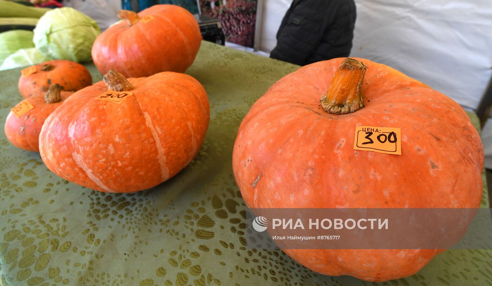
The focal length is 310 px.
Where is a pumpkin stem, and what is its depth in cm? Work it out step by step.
Position in the image: (345, 88)
Edges: (334, 113), (357, 60)
Apparent span = √((357 - 334)² + (113 - 60)²) = 58 px
Actual span ≈ 7.6 cm
Distance = focal length · actual span / apparent span = 310 · 7.6 / 58 = 40.6 cm
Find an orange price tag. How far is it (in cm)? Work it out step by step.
Position in the image: (378, 139)
Edges: (355, 137), (401, 142)
Apparent span = √((401 - 355)² + (142 - 137)²) = 46 px
Actual span ≈ 5.1 cm
Distance = focal length · actual span / apparent span = 310 · 5.1 / 46 = 34.4 cm
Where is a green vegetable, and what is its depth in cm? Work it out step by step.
Position in the image: (66, 35)
Edges: (34, 31), (95, 38)
Apparent span = √((95 - 34)² + (38 - 31)²) = 61 px
Actual span ≈ 20.8 cm
Distance = focal length · actual span / apparent span = 310 · 20.8 / 61 = 105.7 cm
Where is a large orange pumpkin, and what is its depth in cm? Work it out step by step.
Position in the image: (347, 174)
Edges: (238, 137), (480, 176)
Apparent span = √((480 - 238)² + (176 - 137)²) = 245 px
Actual span ≈ 28.9 cm
Distance = focal length · actual span / apparent span = 310 · 28.9 / 245 = 36.6 cm
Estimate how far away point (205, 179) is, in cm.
59.5
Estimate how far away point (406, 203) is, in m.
0.322
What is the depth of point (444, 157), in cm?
33.6
